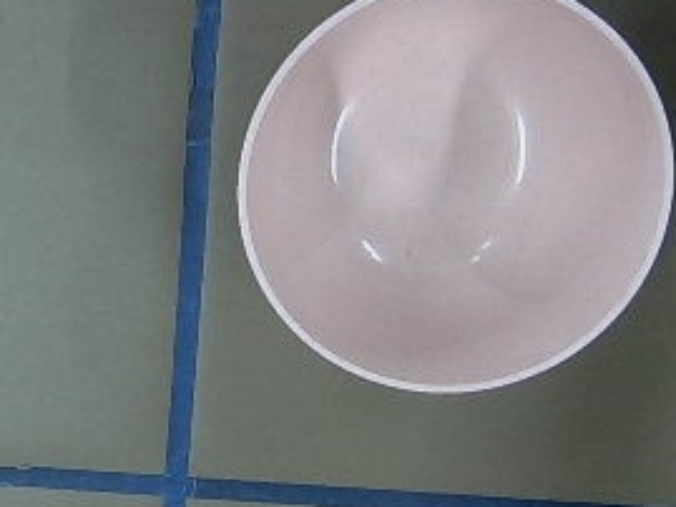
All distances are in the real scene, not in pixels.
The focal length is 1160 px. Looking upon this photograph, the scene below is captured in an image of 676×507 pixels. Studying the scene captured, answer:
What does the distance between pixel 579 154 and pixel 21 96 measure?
0.217 metres

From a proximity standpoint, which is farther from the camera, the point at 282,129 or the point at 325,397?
the point at 325,397

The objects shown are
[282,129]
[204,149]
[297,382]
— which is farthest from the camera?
[297,382]

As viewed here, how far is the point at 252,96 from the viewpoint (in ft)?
1.505

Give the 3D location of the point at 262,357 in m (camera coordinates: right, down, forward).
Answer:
(-0.032, 0.044, 0.494)

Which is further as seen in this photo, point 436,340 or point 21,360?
point 21,360

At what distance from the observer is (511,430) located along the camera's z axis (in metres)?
0.513

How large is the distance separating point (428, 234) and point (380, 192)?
2.6 centimetres

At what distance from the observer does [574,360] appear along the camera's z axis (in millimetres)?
506

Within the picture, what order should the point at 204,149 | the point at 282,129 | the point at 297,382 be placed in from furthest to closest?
the point at 297,382, the point at 204,149, the point at 282,129

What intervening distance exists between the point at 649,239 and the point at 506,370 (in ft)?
0.228

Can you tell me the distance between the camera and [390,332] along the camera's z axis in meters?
0.449

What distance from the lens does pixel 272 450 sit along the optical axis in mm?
507

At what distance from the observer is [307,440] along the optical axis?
50.7 cm

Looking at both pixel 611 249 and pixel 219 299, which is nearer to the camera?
pixel 611 249

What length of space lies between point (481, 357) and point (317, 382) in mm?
84

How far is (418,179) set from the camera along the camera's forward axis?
46.8cm

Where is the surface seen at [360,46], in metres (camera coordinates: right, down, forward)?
(0.009, -0.080, 0.447)

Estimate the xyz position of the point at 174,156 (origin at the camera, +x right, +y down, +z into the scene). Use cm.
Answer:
(-6.6, -3.9, 46.2)

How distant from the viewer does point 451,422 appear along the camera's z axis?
0.510 metres

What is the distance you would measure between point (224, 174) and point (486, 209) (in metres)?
0.105

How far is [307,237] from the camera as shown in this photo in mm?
451
